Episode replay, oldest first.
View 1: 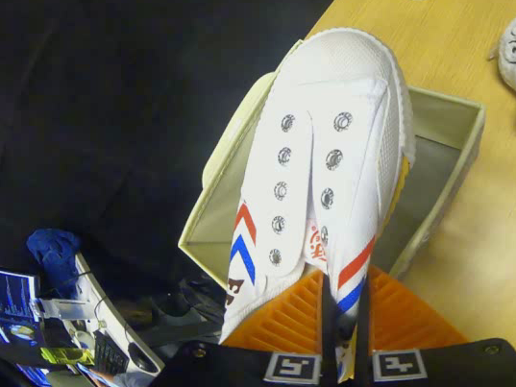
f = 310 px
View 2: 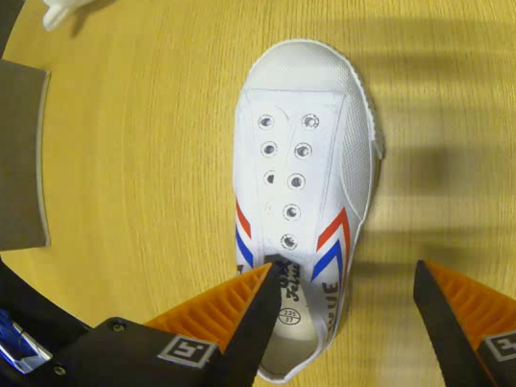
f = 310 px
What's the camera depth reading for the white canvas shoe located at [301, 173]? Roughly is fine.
That's 17 cm.
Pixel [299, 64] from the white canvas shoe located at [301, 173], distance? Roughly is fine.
About 7 cm, straight-line.
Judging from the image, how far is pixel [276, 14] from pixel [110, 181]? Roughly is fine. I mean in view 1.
About 77 cm.
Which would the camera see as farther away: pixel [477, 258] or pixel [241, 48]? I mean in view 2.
I'd go with pixel [241, 48].
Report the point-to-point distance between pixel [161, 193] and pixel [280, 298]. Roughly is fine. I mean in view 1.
About 97 cm, straight-line.
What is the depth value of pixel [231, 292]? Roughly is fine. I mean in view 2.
Looks like 13 cm.
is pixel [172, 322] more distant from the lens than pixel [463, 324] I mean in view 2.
Yes
